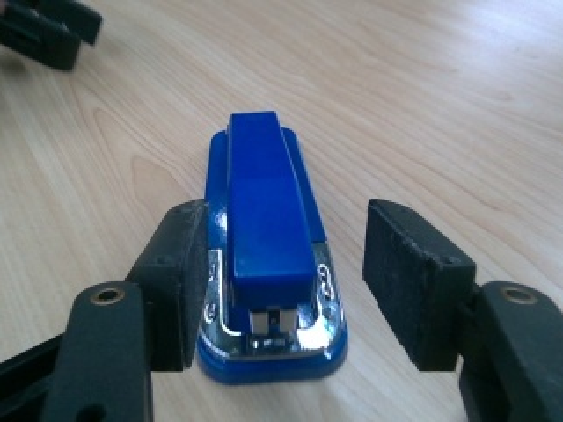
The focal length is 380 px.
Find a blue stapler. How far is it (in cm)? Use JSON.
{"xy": [259, 201], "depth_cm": 11.7}
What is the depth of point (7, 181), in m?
0.211
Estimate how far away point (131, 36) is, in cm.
31.7
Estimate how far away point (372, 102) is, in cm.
25.0
